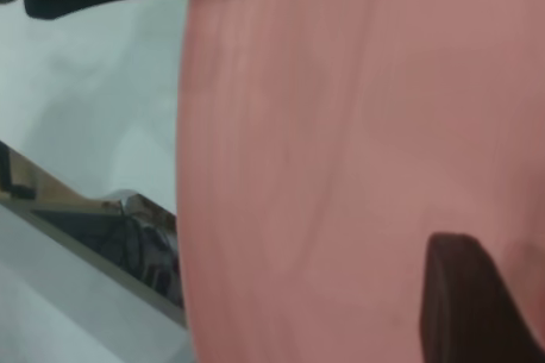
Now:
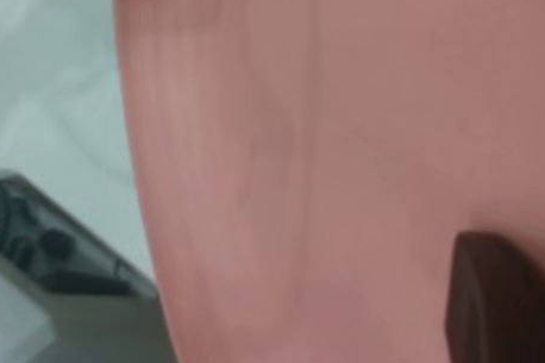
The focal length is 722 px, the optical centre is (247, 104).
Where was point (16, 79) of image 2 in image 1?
[121, 105]
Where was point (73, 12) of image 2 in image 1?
[163, 35]
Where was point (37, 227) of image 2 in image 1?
[169, 253]
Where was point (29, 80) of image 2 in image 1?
[133, 104]
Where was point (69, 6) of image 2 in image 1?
[159, 30]
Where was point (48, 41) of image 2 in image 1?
[145, 65]
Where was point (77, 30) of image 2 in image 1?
[169, 51]
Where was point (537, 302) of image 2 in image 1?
on the gripper
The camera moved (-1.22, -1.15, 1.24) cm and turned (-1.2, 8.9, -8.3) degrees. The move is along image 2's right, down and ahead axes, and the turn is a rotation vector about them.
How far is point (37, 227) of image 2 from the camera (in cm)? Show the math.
In image 1: (169, 253)
Lens distortion: small
Without the rotation = (169, 253) rotated by (1.2, -8.9, 8.3) degrees = (33, 220)
Shift in y = 220 - 227 = -7 px, too small to triangulate
Depth ≈ 144.3 cm
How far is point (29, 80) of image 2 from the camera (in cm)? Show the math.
In image 1: (133, 104)
Lens distortion: small
Without the rotation = (133, 104) rotated by (1.2, -8.9, 8.3) degrees = (17, 63)
Shift in y = 63 - 80 = -17 px
Pixels from centre = 63 - 104 = -41 px
Depth = (focal length · move down - pixels from centre · move ahead) / shift = (722 · (-1.15) - (-41) · 1.24) / (-17) = (-830.3 - (-50.84)) / (-17) = -779.46 / (-17) = 45.9 cm
